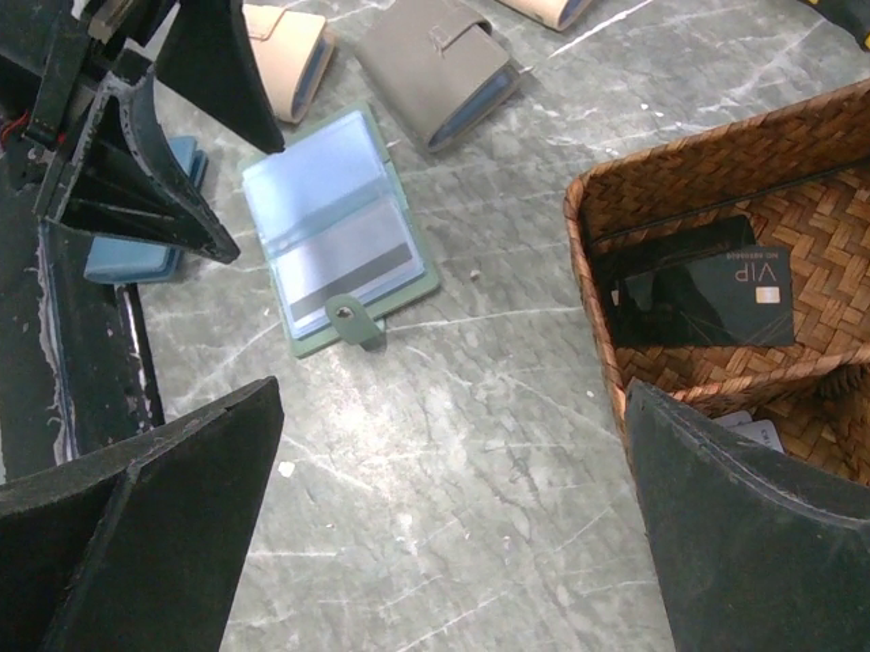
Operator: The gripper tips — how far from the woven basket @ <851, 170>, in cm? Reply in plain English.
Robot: The gap from the gripper tips to the woven basket @ <851, 170> is around 28 cm.
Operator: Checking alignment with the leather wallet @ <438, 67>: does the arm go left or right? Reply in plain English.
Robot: The leather wallet @ <438, 67> lies to the gripper's left.
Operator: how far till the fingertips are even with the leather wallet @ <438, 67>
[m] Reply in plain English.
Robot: Along where the gripper points, the separation between its tips and the leather wallet @ <438, 67> is 0.29 m.
